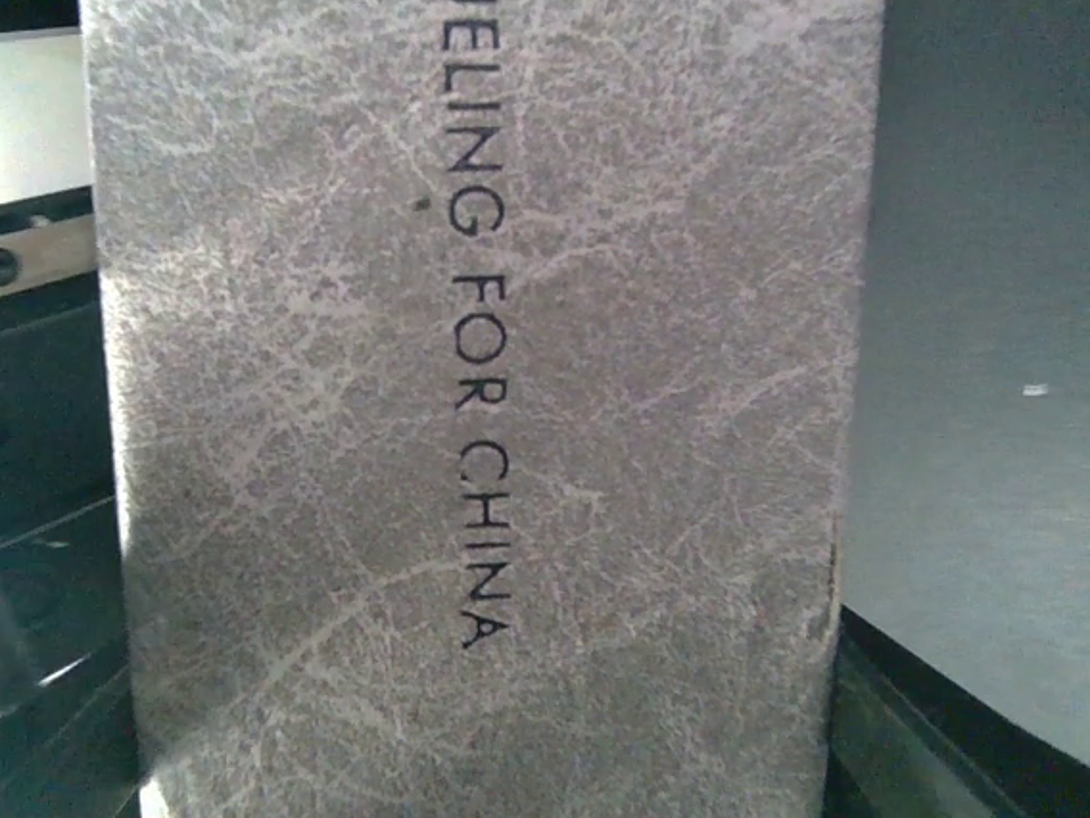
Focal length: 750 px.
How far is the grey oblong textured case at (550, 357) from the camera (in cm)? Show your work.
Real size ≈ 6.5 cm
Opposite edges: (108, 357), (854, 357)
Size in the image = 854 - 108 = 746 px
Distance from the camera = focal length × real size / size in the image = 750 × 6.5 / 746 = 6.5 cm
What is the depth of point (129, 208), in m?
0.062
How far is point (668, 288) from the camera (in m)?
0.064
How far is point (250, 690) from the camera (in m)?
0.068
